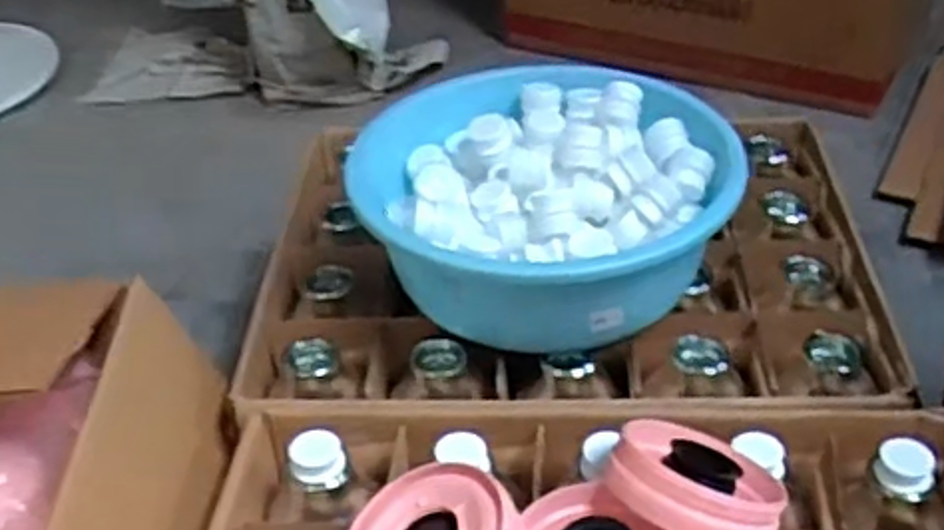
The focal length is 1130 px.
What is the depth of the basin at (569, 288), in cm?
113.3
